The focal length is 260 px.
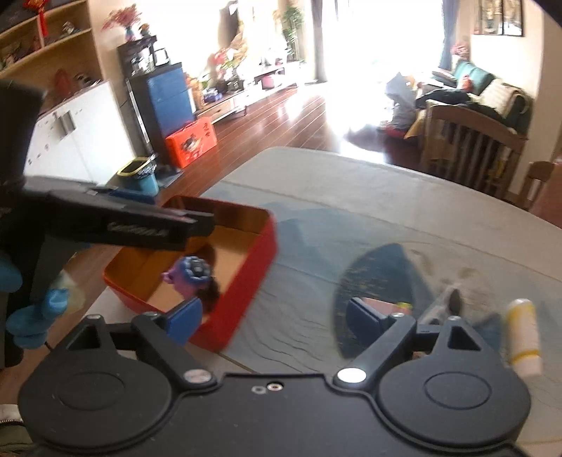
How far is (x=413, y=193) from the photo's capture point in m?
0.44

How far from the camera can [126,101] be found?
1.72m

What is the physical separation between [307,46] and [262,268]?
4684 millimetres

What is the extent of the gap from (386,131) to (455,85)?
176.8 cm

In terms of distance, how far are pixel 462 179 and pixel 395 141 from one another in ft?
4.83

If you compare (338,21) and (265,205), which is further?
(338,21)

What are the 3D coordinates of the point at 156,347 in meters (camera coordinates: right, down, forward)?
(-0.035, 0.031, 0.066)

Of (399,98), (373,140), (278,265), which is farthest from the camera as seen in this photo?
(373,140)

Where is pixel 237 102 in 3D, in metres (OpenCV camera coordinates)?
(-0.435, -1.575, 2.692)

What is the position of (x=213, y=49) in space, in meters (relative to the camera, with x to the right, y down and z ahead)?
(-0.726, -2.231, 2.404)

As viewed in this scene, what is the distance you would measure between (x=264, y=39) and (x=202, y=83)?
4.625ft

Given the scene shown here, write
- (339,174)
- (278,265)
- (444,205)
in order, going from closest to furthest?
(278,265)
(444,205)
(339,174)

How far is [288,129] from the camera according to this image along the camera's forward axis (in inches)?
101.05

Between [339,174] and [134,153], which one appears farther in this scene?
[134,153]

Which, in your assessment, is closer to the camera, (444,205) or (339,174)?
(444,205)

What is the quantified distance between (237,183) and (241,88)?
278.9cm

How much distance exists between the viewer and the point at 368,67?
9.912 ft

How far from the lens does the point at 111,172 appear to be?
1.63 m

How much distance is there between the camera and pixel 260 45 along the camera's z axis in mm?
2898

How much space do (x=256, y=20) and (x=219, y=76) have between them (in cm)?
109.5

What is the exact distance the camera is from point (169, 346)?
68mm

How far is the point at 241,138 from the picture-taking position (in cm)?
248.7

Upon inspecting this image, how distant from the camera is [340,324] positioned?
0.28m
